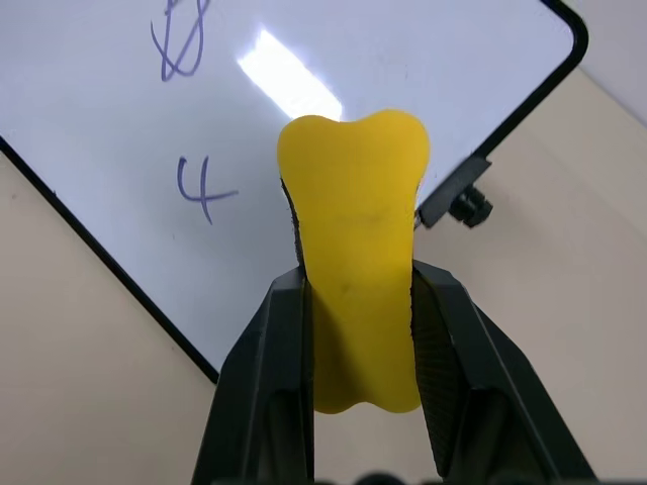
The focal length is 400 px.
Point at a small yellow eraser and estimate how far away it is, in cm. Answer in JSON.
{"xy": [351, 176], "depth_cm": 8.8}
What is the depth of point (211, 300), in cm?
16.6
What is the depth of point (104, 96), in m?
0.167
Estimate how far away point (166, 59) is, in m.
0.164
